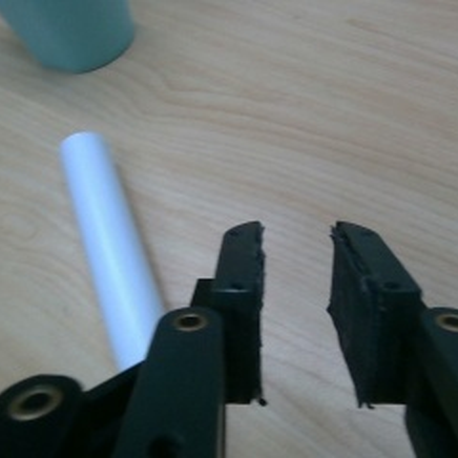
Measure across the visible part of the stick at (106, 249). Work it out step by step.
Physical size ≈ 2.4 cm
Endpoints: (87, 255), (142, 239)
Size in pixels = sqrt((142 - 87)^2 + (255 - 239)^2) = 57 px
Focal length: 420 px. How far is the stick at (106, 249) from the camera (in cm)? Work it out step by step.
Depth = focal length * physical size / size in pixels = 420 * 2.4 / 57 = 17.7 cm
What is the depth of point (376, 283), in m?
0.08
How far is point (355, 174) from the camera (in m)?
0.21
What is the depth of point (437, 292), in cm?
17.8
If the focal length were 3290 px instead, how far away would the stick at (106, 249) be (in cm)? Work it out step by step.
Depth = focal length * physical size / size in pixels = 3290 * 2.4 / 57 = 138.5 cm
